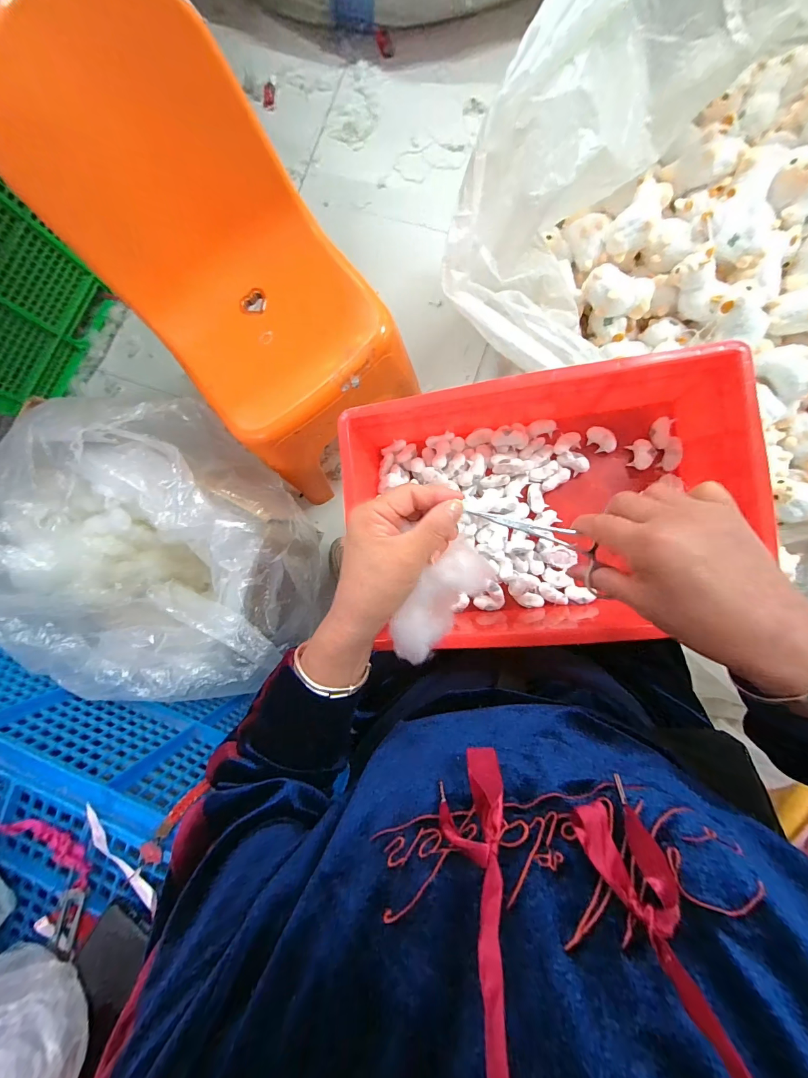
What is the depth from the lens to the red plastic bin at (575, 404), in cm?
37.4
